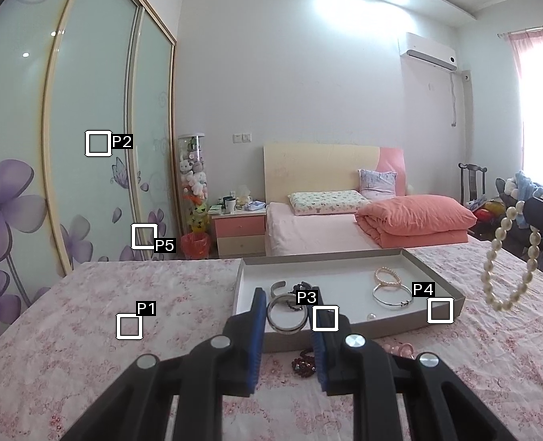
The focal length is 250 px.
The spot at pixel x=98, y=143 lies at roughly 1.036 m from the camera.
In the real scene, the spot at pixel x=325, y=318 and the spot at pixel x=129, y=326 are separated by 0.333 m, point to point.
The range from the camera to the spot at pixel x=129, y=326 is 0.294 m.
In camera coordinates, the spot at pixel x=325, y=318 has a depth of 0.086 m.
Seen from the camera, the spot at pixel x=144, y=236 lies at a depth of 1.542 m.
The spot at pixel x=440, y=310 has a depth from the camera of 0.252 m.
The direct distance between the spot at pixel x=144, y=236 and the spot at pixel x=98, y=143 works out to 0.734 m.
